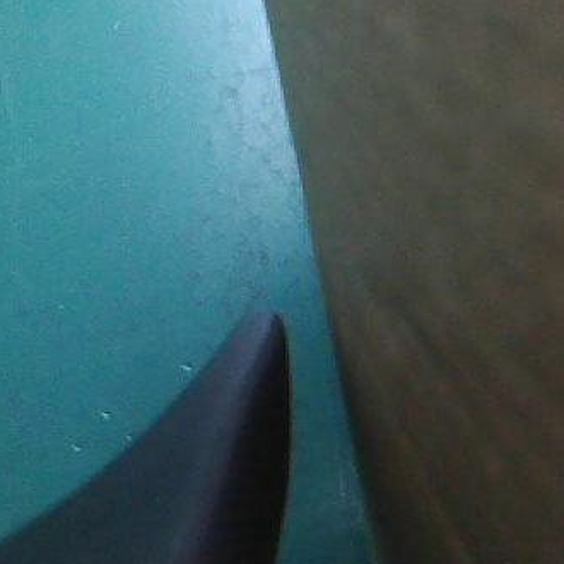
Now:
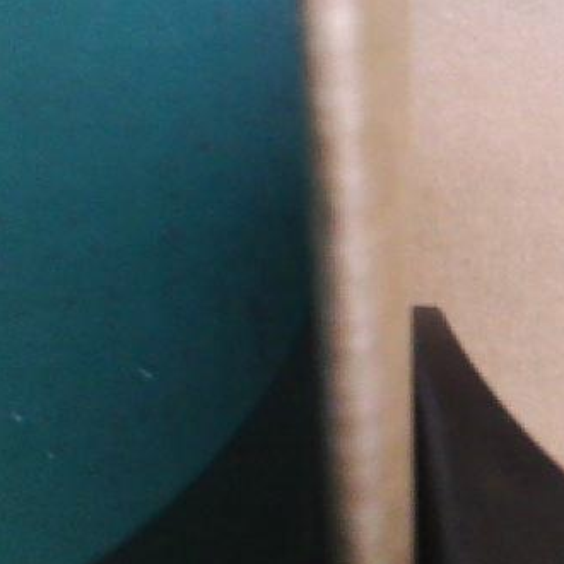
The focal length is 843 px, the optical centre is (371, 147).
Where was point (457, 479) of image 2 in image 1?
on the gripper
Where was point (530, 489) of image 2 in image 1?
on the gripper
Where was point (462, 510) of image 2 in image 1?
on the gripper
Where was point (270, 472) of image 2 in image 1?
on the gripper
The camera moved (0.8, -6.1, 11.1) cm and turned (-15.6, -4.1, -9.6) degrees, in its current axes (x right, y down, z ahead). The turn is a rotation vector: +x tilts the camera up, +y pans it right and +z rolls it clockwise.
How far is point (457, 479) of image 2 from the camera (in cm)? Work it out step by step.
Same point in image 1: it moves with the camera, so can't triangulate
Estimated depth ≈ 7.5 cm
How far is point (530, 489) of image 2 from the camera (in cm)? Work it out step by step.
Same point in image 1: it moves with the camera, so can't triangulate
Estimated depth ≈ 7.3 cm
